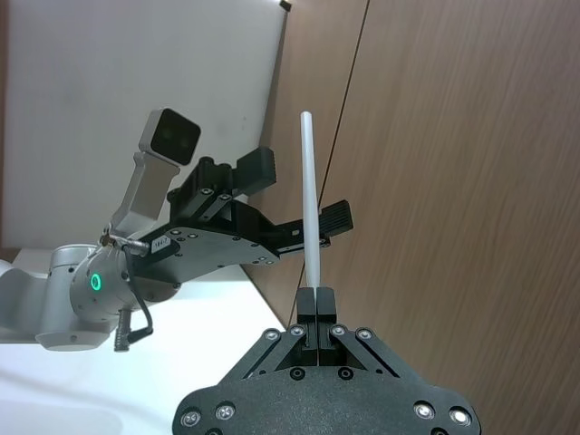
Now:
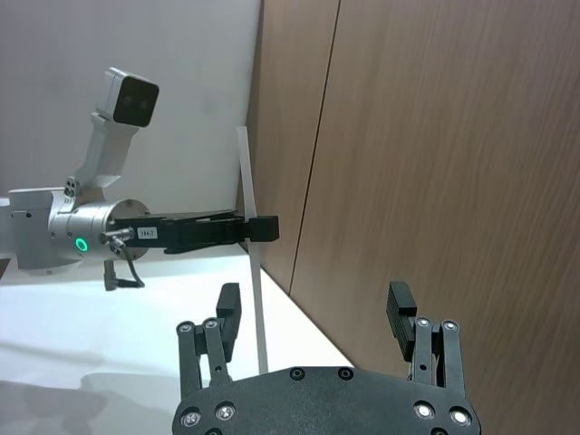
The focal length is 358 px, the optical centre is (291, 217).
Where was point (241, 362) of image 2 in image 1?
hidden
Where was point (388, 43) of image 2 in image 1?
[408, 79]
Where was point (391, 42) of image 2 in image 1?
[412, 79]
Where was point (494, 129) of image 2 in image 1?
[517, 184]
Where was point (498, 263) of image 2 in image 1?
[514, 333]
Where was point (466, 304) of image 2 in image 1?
[474, 371]
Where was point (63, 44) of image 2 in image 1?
[82, 57]
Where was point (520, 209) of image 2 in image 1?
[542, 277]
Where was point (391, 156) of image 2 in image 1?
[403, 198]
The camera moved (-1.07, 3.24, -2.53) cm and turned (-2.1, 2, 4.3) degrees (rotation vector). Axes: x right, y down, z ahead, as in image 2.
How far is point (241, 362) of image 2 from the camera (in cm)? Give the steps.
Match in image 1: hidden, so can't triangulate
Depth by eye ≈ 52.3 cm
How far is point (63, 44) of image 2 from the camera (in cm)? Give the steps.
Match in image 1: (82, 57)
Lens distortion: small
Without the rotation = (82, 57) rotated by (2.1, -2, -4.3) degrees = (49, 55)
Parallax in x = 49 − 63 = -14 px
Pixels from centre = 49 − 291 = -242 px
Depth = (focal length × move right − pixels from centre × move ahead) ÷ parallax = (358 × (-1.07) − (-242) × (-2.53)) ÷ (-14) = (-383.06 − 612.26) ÷ (-14) = -995.32 ÷ (-14) = 71.1 cm
